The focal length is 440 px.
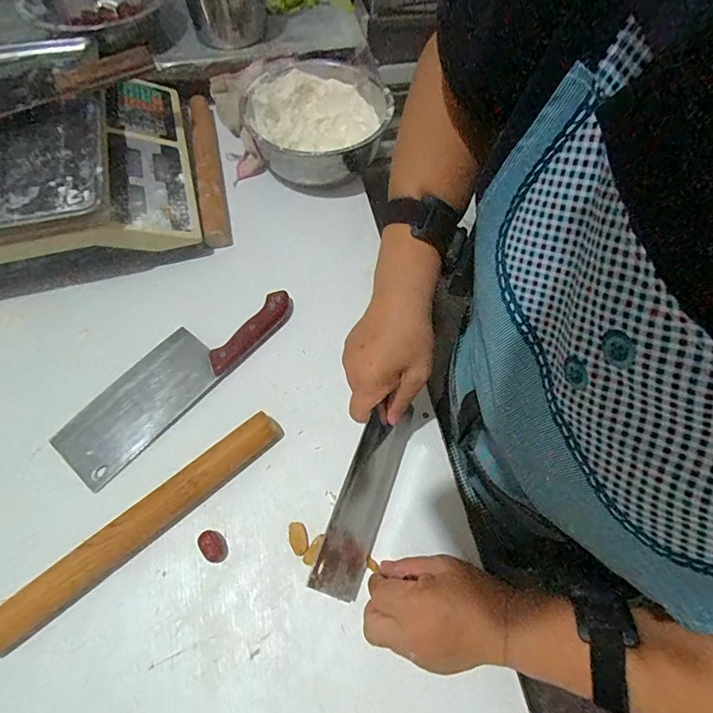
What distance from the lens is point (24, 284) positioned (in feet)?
1.71

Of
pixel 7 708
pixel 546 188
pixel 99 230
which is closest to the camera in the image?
pixel 546 188

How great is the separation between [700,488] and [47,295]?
643 mm

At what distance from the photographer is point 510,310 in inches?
10.29

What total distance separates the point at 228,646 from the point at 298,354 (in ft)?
0.94

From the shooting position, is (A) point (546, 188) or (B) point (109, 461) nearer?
(A) point (546, 188)

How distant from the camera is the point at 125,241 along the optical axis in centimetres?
51.1

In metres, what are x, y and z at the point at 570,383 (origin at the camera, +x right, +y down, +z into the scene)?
(0.111, 0.014, 0.227)

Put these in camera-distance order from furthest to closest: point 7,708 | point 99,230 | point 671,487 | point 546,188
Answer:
point 99,230 → point 7,708 → point 546,188 → point 671,487

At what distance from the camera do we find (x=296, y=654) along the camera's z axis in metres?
0.37

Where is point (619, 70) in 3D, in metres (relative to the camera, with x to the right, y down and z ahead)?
(0.113, -0.123, 0.188)

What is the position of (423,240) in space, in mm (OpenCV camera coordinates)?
(54, -94, 351)

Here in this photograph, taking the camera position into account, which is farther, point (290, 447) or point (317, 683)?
point (290, 447)

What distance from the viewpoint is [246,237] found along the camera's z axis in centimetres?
59.5

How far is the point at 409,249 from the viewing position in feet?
1.17

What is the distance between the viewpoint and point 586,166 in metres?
0.21

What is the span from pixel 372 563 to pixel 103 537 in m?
0.24

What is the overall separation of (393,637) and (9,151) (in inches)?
25.11

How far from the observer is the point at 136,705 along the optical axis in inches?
13.81

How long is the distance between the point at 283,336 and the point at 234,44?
503 mm

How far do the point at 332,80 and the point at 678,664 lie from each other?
0.75m

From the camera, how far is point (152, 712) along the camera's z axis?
34.9 cm

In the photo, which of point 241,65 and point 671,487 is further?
point 241,65
